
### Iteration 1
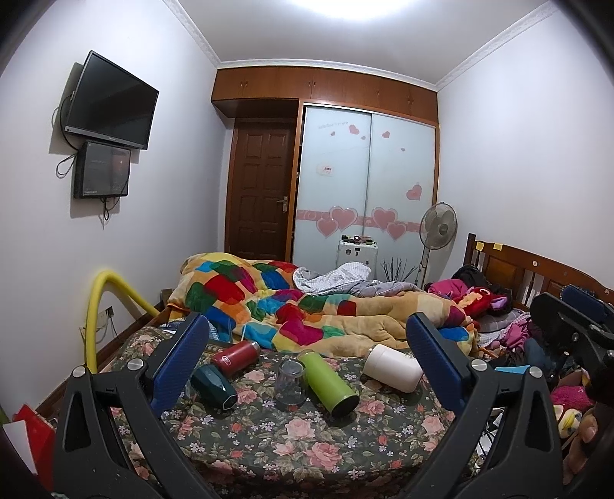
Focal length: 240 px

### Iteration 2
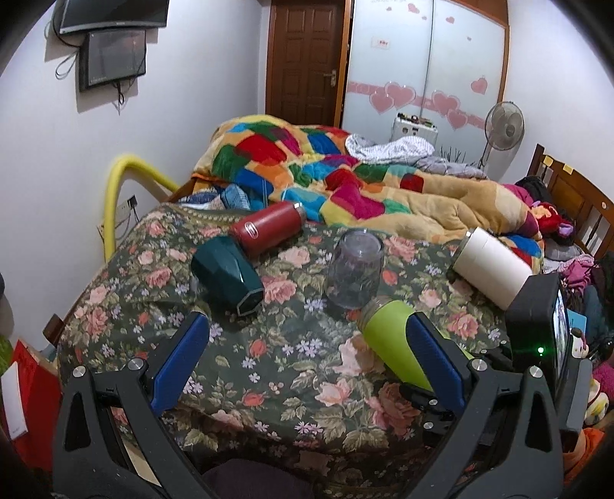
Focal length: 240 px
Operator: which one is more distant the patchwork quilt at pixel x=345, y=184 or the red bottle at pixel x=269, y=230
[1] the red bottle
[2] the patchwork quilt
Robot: [2]
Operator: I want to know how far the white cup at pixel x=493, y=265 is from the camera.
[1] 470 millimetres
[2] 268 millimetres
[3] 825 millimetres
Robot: [2]
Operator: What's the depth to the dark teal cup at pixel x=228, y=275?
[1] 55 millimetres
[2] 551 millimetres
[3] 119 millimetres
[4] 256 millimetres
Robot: [4]
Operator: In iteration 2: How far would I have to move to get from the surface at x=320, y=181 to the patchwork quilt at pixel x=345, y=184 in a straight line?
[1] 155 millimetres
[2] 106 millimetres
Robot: [1]
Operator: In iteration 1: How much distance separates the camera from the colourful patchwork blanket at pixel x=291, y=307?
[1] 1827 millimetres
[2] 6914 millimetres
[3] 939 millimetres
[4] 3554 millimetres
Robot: [3]
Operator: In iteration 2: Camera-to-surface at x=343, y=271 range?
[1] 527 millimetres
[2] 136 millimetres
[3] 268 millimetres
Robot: [3]
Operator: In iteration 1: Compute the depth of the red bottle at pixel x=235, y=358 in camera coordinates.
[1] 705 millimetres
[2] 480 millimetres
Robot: [2]
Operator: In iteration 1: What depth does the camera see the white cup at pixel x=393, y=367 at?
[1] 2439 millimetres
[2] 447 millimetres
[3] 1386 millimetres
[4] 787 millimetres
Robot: [2]
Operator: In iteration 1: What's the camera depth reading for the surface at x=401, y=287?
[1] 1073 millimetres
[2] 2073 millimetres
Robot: [1]
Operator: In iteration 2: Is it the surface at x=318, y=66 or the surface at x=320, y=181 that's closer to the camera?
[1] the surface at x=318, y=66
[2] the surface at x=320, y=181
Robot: [2]
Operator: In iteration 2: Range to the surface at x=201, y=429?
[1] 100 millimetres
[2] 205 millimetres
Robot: [2]
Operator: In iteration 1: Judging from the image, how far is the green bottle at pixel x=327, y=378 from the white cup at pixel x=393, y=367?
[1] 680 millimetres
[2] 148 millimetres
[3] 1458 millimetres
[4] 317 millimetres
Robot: [2]
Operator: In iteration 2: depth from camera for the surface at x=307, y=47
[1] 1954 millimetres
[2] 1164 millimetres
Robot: [1]
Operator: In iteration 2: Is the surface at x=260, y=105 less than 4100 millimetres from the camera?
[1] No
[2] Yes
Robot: [2]
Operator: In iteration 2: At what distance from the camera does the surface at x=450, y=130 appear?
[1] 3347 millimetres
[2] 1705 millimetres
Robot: [2]
